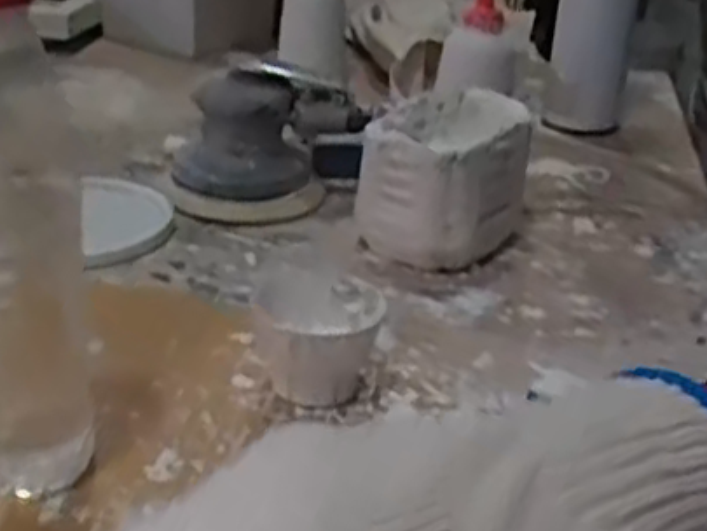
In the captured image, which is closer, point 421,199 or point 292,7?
point 421,199

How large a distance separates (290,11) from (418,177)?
0.41 metres

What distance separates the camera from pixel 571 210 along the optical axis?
0.79m

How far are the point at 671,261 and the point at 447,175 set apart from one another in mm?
173

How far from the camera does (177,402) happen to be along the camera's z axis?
52.4 centimetres

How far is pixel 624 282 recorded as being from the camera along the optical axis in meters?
0.69

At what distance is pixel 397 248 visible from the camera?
0.69 metres

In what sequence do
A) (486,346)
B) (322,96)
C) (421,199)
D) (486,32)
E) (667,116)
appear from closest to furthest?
1. (486,346)
2. (421,199)
3. (322,96)
4. (486,32)
5. (667,116)

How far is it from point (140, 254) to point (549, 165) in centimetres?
33.6

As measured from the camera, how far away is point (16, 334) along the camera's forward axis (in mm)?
417

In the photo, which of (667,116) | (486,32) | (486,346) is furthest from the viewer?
(667,116)

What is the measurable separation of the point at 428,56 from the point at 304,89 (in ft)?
0.79

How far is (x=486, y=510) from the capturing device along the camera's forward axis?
192 mm

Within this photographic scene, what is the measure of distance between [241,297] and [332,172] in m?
0.21

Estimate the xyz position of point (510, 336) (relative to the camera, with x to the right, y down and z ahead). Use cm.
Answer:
(8.6, 3.9, 61.0)

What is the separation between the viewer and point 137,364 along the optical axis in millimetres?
548

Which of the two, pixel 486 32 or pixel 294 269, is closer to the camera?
pixel 294 269

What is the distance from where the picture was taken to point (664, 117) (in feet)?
3.22

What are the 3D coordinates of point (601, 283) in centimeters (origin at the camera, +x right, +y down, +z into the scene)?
(15.1, 1.2, 68.4)

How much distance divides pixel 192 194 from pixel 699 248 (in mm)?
339

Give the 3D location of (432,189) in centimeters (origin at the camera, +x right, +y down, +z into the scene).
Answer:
(4.5, -4.4, 64.8)

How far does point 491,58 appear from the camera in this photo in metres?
0.85
